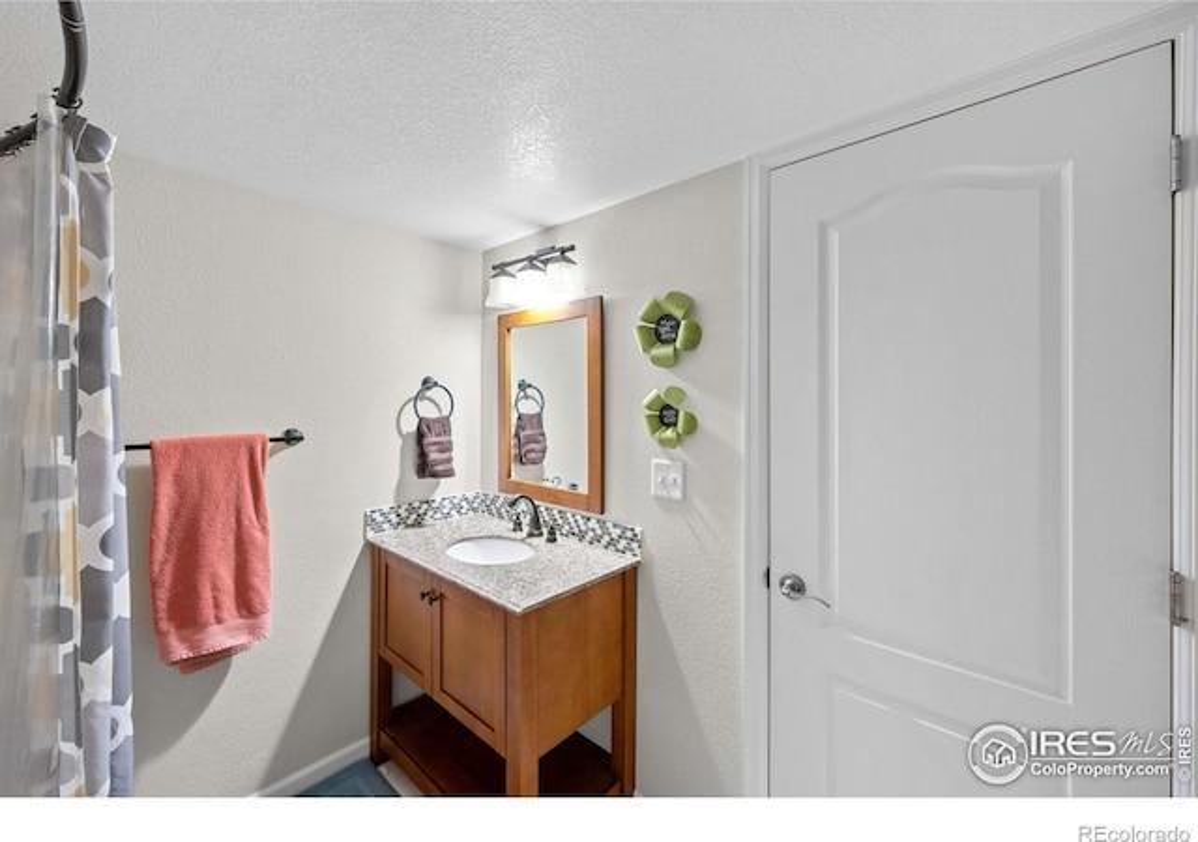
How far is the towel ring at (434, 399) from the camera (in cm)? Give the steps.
Endpoints: (411, 399), (454, 399)
True size ~ 18.2 cm
Size in the image = 454 - 411 = 43 px
Focal length ~ 470 px
Depth = focal length * true size / size in the image = 470 * 18.2 / 43 = 198.9 cm
